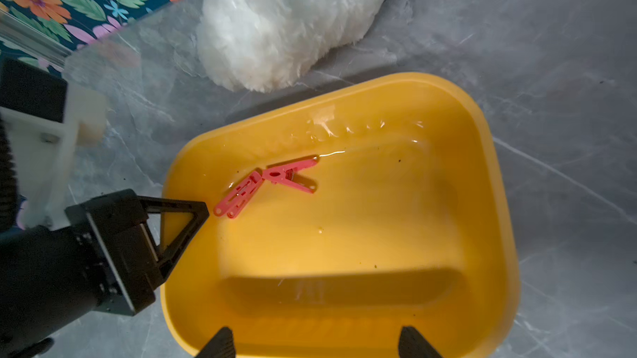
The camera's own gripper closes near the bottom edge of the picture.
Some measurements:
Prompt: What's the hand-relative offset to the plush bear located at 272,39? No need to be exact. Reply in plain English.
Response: 0.03 meters left, 0.11 meters up and 0.13 meters forward from the fingertips.

